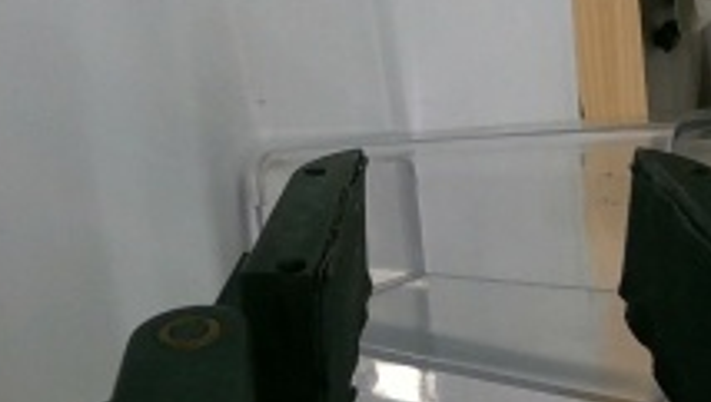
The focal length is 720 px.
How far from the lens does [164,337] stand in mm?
70

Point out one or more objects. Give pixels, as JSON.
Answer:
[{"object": "box", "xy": [516, 313]}]

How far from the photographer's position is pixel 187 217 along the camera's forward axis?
6.64 inches

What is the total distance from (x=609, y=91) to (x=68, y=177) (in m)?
0.257

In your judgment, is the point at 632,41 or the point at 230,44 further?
the point at 632,41

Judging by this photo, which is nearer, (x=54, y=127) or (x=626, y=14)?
(x=54, y=127)

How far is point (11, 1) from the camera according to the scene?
0.469ft

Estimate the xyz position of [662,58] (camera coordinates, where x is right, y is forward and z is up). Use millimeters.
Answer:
(727, 1623, 338)

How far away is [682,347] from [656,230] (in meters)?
0.015

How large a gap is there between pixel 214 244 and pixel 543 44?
147 millimetres

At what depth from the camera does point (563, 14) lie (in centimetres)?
26.4

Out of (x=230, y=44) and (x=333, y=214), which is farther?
(x=230, y=44)

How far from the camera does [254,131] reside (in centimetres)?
17.9

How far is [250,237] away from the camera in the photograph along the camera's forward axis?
0.179 metres

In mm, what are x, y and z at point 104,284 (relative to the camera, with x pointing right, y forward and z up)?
(-51, 157, -17)

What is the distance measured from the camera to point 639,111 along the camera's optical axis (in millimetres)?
349

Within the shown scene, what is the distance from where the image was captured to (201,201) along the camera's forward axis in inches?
6.71
